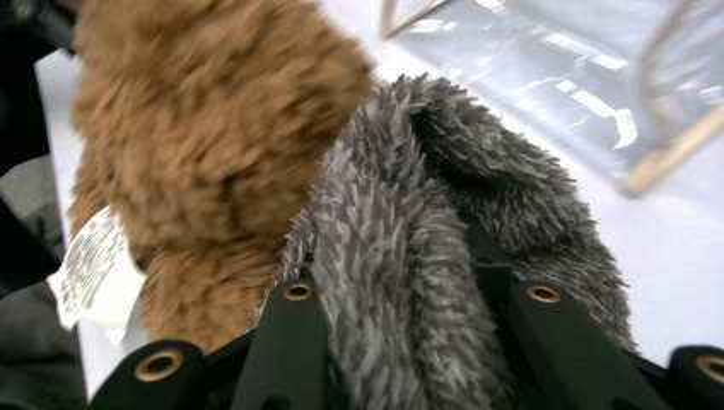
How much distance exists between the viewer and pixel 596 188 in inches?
8.38

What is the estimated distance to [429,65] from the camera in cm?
30.7

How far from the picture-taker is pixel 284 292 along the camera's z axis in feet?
0.24

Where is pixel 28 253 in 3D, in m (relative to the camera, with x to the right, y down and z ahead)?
(-0.404, 0.059, 0.447)

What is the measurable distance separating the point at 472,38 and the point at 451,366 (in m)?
0.32

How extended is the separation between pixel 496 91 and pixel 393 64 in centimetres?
9.2

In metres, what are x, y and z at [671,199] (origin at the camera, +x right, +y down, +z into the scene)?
(0.169, -0.003, 0.201)

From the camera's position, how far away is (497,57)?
0.977 ft

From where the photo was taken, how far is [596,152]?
0.744 feet

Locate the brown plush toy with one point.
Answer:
(205,128)

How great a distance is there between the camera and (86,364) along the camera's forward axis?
0.677ft

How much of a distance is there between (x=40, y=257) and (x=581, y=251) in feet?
1.94

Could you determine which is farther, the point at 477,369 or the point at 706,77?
the point at 706,77

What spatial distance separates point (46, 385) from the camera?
306mm

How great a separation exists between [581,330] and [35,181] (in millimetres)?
1855

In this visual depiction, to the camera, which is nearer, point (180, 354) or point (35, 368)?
point (180, 354)

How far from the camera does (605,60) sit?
0.27 meters

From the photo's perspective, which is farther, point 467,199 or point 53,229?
point 53,229
